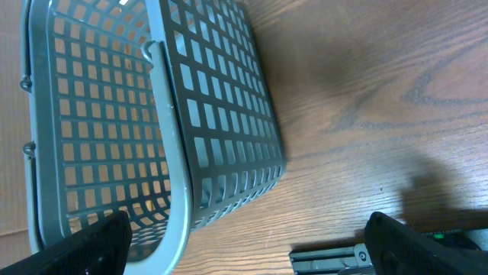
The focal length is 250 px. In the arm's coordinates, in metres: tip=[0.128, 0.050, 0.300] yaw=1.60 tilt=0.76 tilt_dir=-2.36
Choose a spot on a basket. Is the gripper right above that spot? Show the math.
Basket: pixel (156, 147)
Spot straight below the gripper: (363, 175)
Error right in the image ≈ -0.307 m
Error up in the image ≈ 0.039 m
Image right, in the arm's axes = (cos(yaw), sin(yaw)) = (cos(1.60), sin(1.60)) = (-0.029, 1.000)
Image up, in the arm's axes = (-sin(yaw), cos(yaw)) = (-1.000, -0.029)
Move = error right × image right + error up × image up = -0.307 × (-0.029, 1.000) + 0.039 × (-1.000, -0.029) = (-0.030, -0.308) m
Goal = tip + move = (0.128, 0.050) + (-0.030, -0.308) = (0.098, -0.258) m
Distance to move = √((-0.030)² + (-0.308)²) = 0.309 m
Lined up (within 0.02 m)? 0.309 ≥ 0.02, so no
